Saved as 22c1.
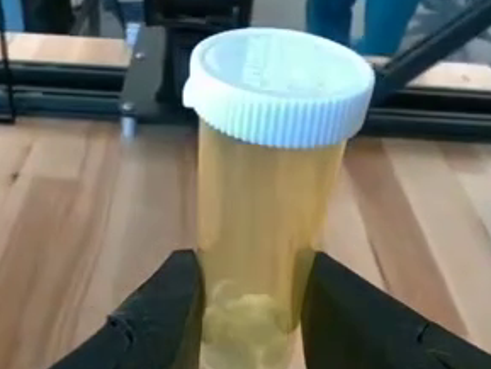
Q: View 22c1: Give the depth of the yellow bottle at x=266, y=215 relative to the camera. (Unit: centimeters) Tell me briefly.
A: Roughly 8.6 centimeters.
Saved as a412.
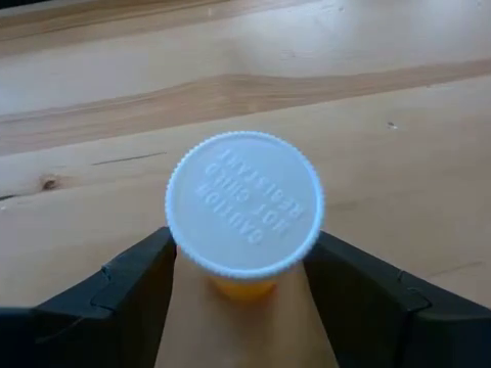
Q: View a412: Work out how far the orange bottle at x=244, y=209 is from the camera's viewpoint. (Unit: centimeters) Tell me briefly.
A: Maybe 5.3 centimeters.
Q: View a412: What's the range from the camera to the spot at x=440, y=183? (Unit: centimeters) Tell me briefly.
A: Around 12.1 centimeters.
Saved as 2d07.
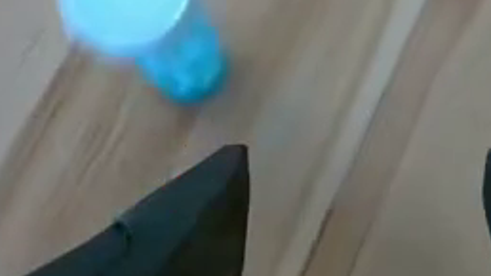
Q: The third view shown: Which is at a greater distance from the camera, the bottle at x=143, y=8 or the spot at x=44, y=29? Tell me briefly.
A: Probably the spot at x=44, y=29.
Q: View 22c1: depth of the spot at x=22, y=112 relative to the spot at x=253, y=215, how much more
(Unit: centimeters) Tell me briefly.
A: 40.0 centimeters farther.
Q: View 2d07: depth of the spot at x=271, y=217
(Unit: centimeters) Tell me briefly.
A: Looks like 17.4 centimeters.
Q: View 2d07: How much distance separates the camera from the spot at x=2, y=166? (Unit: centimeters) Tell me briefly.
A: That's 18.4 centimeters.
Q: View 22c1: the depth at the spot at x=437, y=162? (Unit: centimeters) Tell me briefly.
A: The spot at x=437, y=162 sits about 50.0 centimeters away.
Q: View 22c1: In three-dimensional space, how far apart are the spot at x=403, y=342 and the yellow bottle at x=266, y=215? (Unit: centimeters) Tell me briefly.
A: Somewhere around 2.7 centimeters.
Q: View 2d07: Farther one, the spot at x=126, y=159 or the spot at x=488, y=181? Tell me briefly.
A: The spot at x=126, y=159 is deeper.
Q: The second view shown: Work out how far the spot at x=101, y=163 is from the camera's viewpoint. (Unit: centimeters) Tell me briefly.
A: Roughly 12.4 centimeters from the viewpoint.
